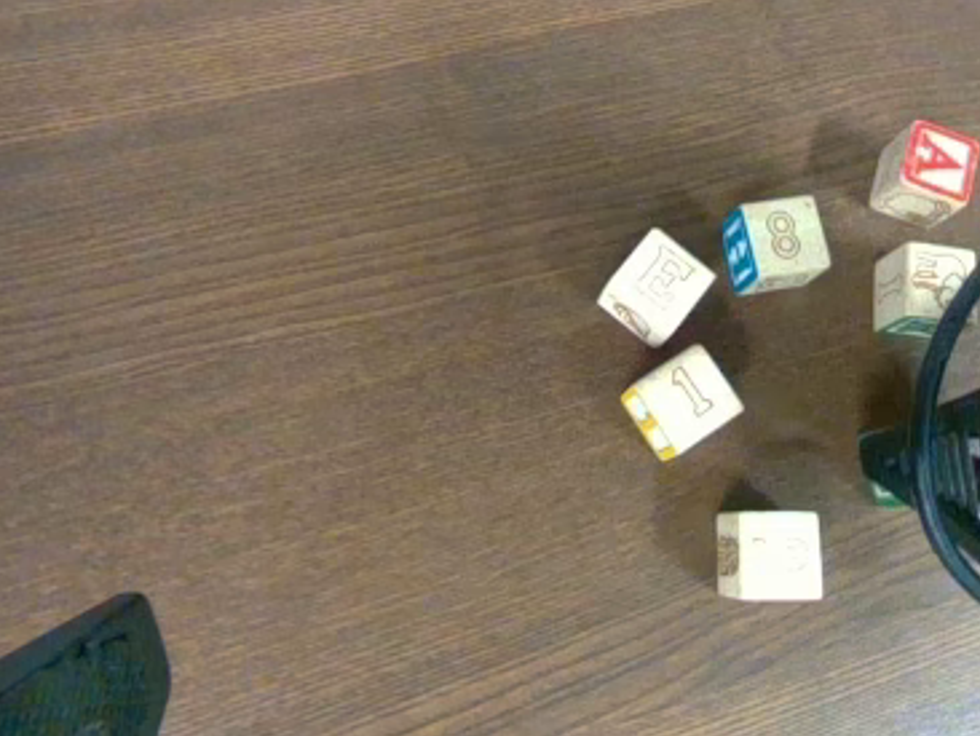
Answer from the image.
For the pale block at (651, 293), what's the left/right correction for the gripper? Reply in plain English.
=> Roughly 2.1 centimetres to the right for the pale block at (651, 293).
